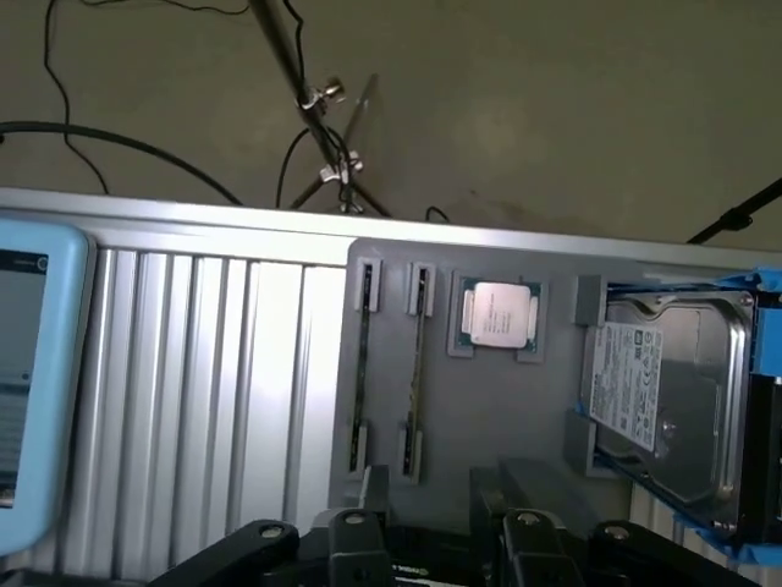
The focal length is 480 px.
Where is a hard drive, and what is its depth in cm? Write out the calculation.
Location: (675, 398)
Endpoints: (679, 511), (683, 291)
Size in the image = sqrt((683 - 679)^2 + (511 - 291)^2) = 220 px
Physical size ≈ 9.9 cm
Depth = focal length * physical size / size in the image = 480 * 9.9 / 220 = 21.6 cm
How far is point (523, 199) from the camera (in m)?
1.203
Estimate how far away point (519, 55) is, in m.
1.214
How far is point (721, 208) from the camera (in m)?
1.197
